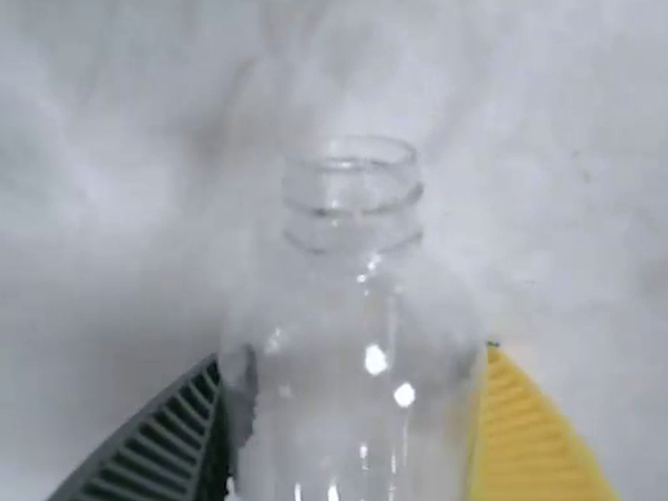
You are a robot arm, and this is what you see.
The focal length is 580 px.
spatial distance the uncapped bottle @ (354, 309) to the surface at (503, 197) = 4 centimetres
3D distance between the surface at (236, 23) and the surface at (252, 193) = 3 centimetres
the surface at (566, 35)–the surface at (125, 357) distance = 11 centimetres
